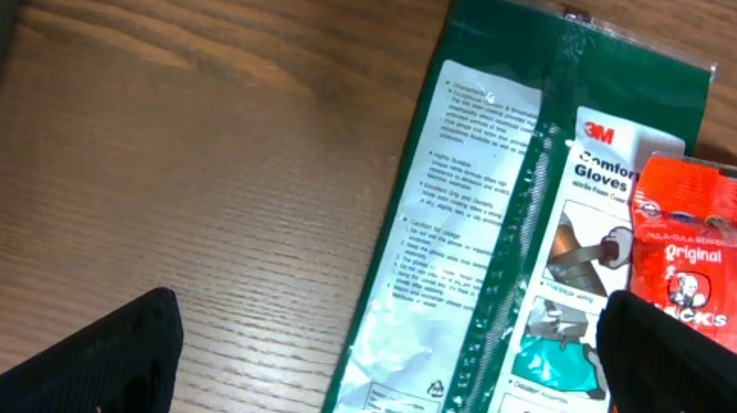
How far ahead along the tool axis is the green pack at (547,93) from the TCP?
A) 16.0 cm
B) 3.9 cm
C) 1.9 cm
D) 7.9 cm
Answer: A
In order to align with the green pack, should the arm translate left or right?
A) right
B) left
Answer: A
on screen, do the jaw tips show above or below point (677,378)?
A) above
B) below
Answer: A
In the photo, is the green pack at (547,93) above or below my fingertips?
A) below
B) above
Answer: B
